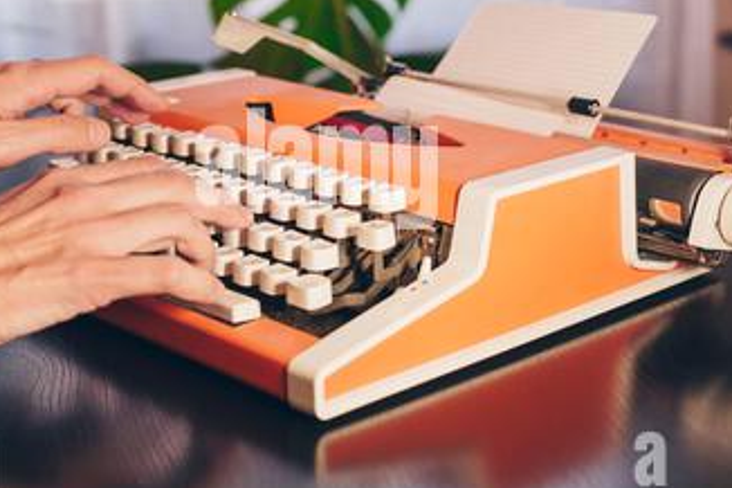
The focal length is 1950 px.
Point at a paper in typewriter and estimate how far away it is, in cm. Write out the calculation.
Location: (544, 61)
Endpoints: (436, 75), (641, 48)
Apparent span = sqrt((641 - 436)**2 + (75 - 48)**2) = 207 px
Physical span ~ 11.4 cm
Distance from the camera = focal length * physical span / apparent span = 1950 * 11.4 / 207 = 107.4 cm
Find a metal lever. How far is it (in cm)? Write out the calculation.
Location: (259, 32)
Endpoints: (218, 23), (380, 79)
Apparent span = sqrt((380 - 218)**2 + (79 - 23)**2) = 171 px
Physical span ~ 10.4 cm
Distance from the camera = focal length * physical span / apparent span = 1950 * 10.4 / 171 = 118.6 cm
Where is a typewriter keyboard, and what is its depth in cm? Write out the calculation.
Location: (297, 228)
Endpoints: (113, 142), (409, 282)
Apparent span = sqrt((409 - 113)**2 + (282 - 142)**2) = 327 px
Physical span ~ 15.7 cm
Distance from the camera = focal length * physical span / apparent span = 1950 * 15.7 / 327 = 93.6 cm
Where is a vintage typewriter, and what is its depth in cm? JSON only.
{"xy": [438, 208], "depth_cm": 93.0}
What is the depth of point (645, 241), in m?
1.002
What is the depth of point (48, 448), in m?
0.821
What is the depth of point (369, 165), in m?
0.970
